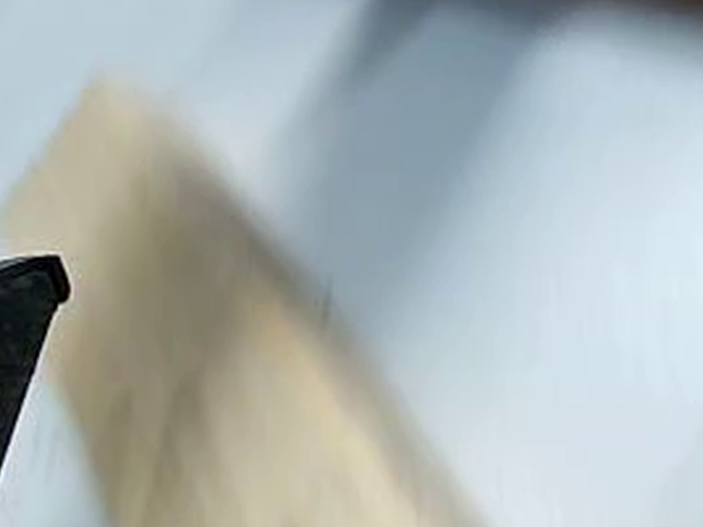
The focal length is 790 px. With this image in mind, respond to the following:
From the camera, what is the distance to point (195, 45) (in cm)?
16.9

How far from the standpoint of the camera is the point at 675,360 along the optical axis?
0.308 ft

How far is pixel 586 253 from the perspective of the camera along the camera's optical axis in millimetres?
104

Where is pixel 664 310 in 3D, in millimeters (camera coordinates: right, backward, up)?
(39, -97, -6)

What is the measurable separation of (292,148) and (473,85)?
0.114ft

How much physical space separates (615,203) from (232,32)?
0.093m

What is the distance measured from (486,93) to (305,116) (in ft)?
0.116

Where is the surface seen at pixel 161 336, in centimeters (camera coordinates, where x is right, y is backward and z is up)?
(-2.8, -12.2, -1.1)

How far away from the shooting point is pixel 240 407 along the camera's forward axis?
0.108m

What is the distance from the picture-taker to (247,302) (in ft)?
0.380

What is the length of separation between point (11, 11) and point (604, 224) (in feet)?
0.595

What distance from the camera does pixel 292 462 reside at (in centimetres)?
10.0

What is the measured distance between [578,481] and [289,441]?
0.036 metres

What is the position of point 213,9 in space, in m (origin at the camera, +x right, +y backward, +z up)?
(-0.029, -0.171, 0.055)

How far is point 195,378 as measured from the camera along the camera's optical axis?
11.4cm

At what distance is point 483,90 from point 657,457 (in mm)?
61

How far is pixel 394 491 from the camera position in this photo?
94 millimetres

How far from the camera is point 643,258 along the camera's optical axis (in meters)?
0.100
